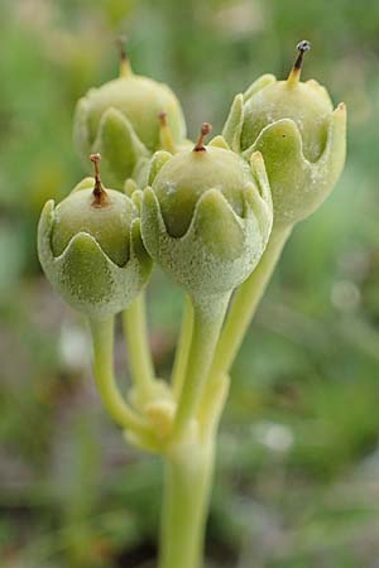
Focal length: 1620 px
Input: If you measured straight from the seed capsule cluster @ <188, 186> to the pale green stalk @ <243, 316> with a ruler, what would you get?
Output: approx. 1.8 cm
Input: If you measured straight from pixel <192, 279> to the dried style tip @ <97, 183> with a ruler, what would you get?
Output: approx. 0.7 cm
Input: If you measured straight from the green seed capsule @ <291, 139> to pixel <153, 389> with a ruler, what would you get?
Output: approx. 2.4 cm
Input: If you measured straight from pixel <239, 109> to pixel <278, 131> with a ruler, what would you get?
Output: approx. 0.3 cm
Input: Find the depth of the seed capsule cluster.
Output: approx. 7.9 cm
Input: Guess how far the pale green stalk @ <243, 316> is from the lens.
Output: approx. 9.5 cm
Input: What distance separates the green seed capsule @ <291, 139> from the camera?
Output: approx. 8.3 cm
